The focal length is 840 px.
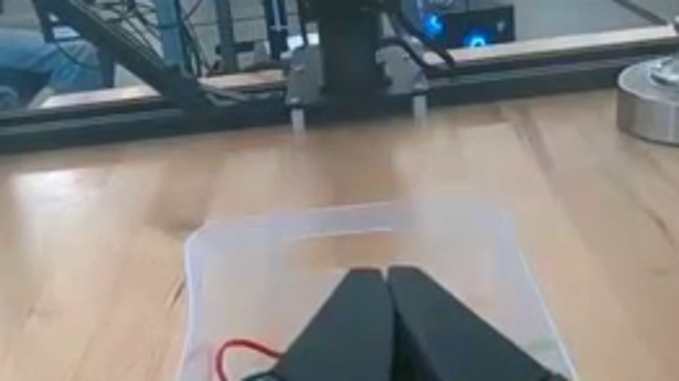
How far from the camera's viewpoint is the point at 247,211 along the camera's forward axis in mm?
595

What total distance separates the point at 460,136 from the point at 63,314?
0.353 meters

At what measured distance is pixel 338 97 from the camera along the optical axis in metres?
0.746

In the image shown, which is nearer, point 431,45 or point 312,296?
point 312,296

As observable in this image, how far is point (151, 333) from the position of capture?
454 mm

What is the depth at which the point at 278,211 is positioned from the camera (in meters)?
0.589

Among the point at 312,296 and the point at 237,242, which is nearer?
the point at 312,296

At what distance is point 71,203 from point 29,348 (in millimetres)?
212

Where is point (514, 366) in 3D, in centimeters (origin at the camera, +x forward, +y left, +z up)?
(7.7, -1.6, -1.6)

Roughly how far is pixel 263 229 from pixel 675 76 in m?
0.335

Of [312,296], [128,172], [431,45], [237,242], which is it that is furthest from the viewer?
[431,45]

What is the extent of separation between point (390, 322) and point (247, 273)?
1.393 feet

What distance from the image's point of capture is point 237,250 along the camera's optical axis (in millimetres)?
537

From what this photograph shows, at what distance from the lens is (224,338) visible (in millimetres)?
444

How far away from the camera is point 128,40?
2.412ft

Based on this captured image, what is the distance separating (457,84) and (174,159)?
262 millimetres

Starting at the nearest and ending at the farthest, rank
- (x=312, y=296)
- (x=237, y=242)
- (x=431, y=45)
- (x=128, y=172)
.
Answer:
(x=312, y=296) → (x=237, y=242) → (x=128, y=172) → (x=431, y=45)

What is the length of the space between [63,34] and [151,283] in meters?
0.424

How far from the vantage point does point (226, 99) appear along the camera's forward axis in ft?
2.515

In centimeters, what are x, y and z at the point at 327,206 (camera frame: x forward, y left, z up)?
(59.1, 0.9, -1.1)

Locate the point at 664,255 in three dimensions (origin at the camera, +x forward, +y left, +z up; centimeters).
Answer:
(48.1, -18.2, -3.6)

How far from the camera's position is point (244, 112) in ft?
2.507
